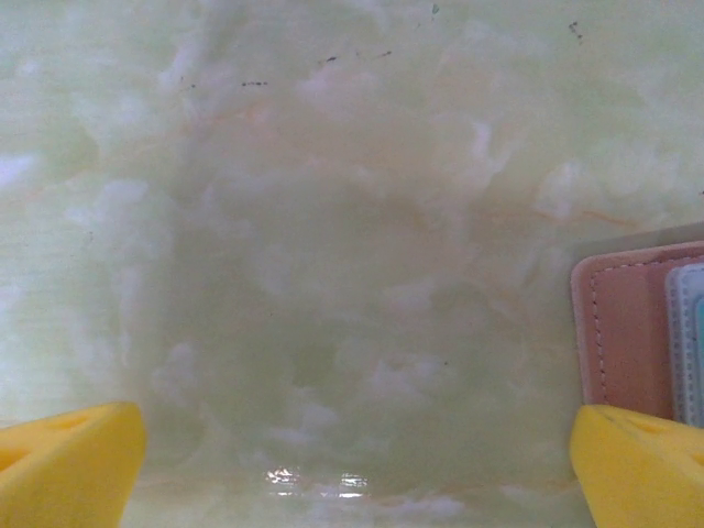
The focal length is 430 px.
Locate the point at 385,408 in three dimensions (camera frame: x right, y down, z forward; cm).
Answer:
(0.7, 3.2, 9.6)

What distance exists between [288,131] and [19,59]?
62mm

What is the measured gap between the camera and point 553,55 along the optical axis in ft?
0.291

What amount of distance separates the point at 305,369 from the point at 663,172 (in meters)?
0.087

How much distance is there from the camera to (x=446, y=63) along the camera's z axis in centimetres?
9.0

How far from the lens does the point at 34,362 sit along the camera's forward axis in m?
0.099

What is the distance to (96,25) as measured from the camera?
0.093 metres

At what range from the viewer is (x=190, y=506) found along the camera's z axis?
0.328 feet

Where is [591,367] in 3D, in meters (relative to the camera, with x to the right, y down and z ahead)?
(0.052, 0.023, 0.093)

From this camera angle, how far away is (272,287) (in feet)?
0.312

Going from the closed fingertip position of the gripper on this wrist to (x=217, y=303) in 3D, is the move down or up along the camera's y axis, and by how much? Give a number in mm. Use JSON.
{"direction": "up", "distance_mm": 21}

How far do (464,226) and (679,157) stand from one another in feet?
0.152

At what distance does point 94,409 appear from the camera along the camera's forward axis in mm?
84

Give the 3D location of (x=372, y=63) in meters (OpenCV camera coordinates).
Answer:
(0.004, -0.042, 0.090)

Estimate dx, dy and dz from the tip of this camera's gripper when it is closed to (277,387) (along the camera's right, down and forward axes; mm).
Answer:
(-18, -2, 2)

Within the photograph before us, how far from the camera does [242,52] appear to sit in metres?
0.092

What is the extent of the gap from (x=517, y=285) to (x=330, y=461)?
0.188 feet

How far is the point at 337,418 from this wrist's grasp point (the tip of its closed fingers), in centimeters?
0.7

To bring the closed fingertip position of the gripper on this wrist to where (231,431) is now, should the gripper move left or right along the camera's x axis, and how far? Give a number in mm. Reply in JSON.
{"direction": "left", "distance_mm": 29}

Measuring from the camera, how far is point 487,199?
0.092 m

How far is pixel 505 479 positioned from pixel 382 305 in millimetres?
48
